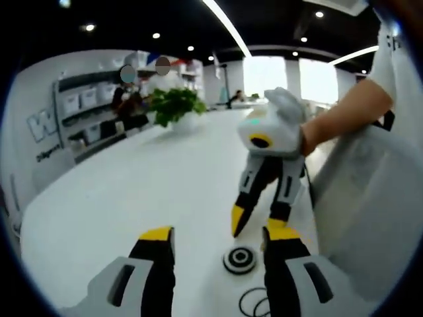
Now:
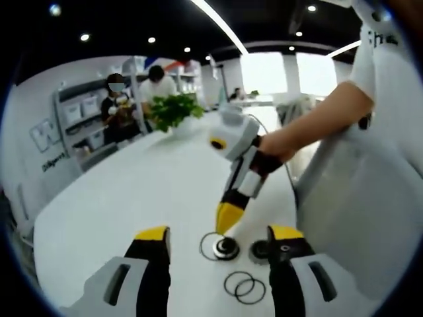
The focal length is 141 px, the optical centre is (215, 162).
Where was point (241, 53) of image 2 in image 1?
[244, 56]
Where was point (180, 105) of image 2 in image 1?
[183, 99]
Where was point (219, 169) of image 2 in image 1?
[224, 167]
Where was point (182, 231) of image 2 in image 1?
[183, 237]
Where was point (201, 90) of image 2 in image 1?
[201, 90]
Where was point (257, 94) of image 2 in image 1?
[257, 97]
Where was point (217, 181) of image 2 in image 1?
[222, 181]
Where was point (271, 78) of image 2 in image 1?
[273, 82]
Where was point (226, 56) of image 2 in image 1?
[229, 57]
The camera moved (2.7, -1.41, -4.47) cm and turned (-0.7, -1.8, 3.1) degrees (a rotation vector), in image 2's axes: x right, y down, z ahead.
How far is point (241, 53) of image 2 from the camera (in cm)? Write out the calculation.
In image 1: (244, 56)
Lens distortion: too large to triangulate
Depth ≈ 378.5 cm
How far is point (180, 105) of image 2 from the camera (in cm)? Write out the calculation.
In image 1: (183, 99)
Lens distortion: too large to triangulate
Depth ≈ 73.4 cm
